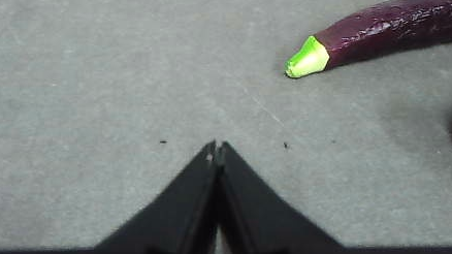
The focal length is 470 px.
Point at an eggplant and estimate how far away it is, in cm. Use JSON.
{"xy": [444, 14], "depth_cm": 33.3}
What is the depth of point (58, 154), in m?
0.276
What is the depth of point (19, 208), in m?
0.246
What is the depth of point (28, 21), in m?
0.399
